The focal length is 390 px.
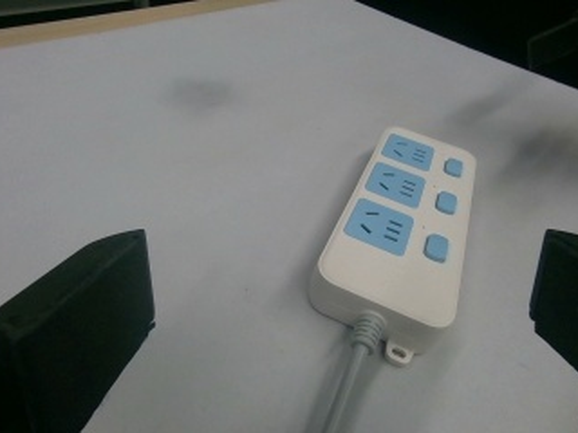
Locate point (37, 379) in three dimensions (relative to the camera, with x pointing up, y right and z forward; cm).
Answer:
(-2.3, -3.5, 5.5)

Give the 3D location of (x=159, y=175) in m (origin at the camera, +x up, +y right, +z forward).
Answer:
(0.027, -0.087, 0.268)

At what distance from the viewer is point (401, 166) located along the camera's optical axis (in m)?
0.261

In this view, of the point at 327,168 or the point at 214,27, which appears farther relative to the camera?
the point at 214,27

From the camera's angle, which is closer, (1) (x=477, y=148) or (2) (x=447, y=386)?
(2) (x=447, y=386)

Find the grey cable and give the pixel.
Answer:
(354, 367)

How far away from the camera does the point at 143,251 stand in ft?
0.265

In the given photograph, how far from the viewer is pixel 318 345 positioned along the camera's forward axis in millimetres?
195

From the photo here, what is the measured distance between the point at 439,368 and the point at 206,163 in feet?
0.654

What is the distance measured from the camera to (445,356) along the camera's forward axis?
0.650 ft

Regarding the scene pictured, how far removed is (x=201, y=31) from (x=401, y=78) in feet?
0.758

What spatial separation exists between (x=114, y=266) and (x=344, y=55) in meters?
0.442

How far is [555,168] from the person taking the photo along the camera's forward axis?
341 millimetres

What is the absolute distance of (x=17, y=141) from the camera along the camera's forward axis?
0.902 feet

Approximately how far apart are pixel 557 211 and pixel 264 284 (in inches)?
9.46

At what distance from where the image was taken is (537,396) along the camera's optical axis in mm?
189

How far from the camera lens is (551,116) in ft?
1.363

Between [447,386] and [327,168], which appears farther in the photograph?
[327,168]
